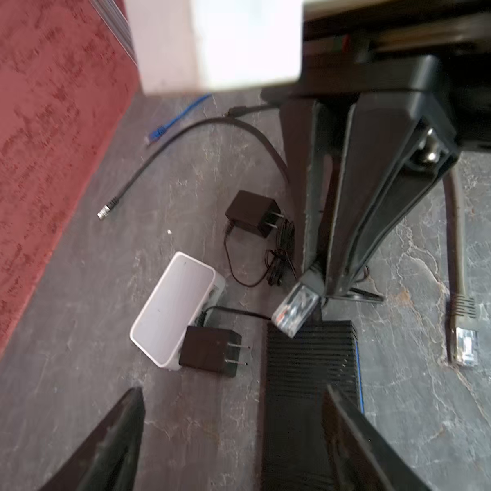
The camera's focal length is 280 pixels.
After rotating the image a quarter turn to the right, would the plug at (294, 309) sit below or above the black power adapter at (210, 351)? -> below
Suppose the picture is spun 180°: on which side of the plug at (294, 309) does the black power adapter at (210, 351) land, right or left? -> right
